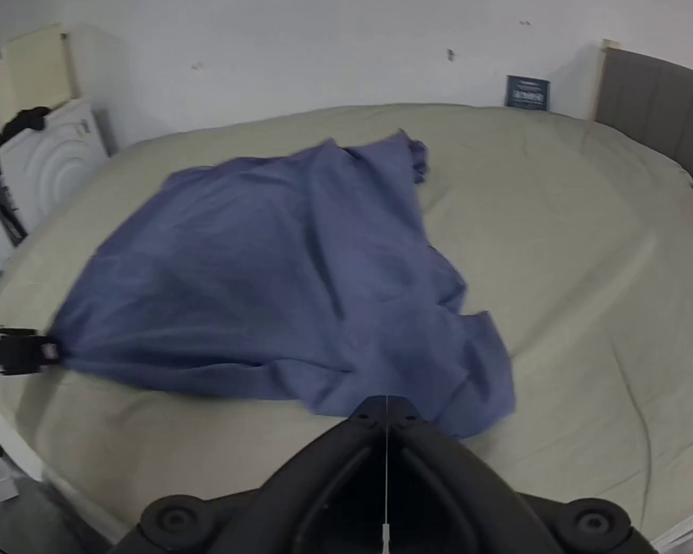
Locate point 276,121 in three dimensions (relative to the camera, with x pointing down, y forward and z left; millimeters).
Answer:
(-511, 909, 248)

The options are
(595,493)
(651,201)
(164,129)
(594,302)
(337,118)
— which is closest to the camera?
(595,493)

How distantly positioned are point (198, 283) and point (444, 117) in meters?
0.764

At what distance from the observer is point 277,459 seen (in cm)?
20.0

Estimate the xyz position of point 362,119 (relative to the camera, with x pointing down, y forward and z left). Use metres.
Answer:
(-0.456, 0.795, -0.034)

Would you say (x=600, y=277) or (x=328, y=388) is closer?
(x=328, y=388)

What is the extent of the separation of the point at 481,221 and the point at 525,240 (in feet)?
0.214

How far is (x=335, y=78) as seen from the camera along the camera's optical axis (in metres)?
0.951

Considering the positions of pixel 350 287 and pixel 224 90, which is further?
pixel 224 90

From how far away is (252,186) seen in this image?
49.2cm

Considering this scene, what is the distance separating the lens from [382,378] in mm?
226

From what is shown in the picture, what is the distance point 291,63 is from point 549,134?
91.1 centimetres

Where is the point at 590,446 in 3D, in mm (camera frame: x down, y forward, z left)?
(136, 156, -182)

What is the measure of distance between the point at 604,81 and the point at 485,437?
48.26 inches

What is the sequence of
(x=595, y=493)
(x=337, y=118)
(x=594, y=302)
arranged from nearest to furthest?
(x=595, y=493)
(x=594, y=302)
(x=337, y=118)

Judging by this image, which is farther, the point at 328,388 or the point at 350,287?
the point at 350,287

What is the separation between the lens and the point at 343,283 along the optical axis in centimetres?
29.3

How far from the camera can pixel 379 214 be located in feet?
1.168

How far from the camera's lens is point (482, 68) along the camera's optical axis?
0.836m

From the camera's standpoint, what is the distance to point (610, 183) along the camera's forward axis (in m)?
0.397

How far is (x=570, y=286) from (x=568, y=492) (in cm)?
21.6

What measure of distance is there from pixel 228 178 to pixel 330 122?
1.329 ft

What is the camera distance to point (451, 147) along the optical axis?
1.843ft
